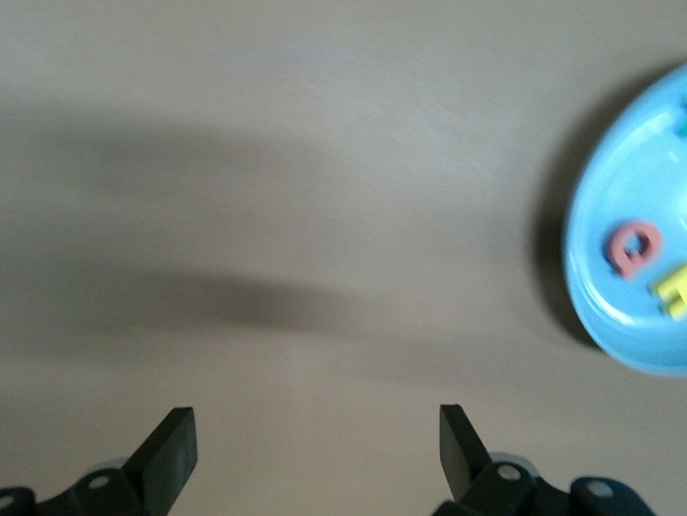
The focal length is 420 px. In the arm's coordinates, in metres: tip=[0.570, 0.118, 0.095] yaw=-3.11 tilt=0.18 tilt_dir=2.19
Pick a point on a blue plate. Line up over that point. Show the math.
Blue plate: at (626, 290)
Where the gripper would land: (310, 313)
Error right in the picture ≈ 0.212 m
Error up in the picture ≈ 0.006 m
Picture right, in the arm's axes = (cos(yaw), sin(yaw)) = (cos(-3.11), sin(-3.11)) = (-1.000, -0.032)
Picture up, in the arm's axes = (-sin(yaw), cos(yaw)) = (0.032, -1.000)
Move = error right * picture right + error up * picture up = 0.212 * (-1.000, -0.032) + 0.006 * (0.032, -1.000) = (-0.212, -0.013) m
Target = tip + move = (0.570, 0.118) + (-0.212, -0.013) = (0.358, 0.105) m
Distance to move = sqrt((-0.212)^2 + (-0.013)^2) = 0.212 m
Lined up already (within 0.02 m)? 0.212 >= 0.02, so no
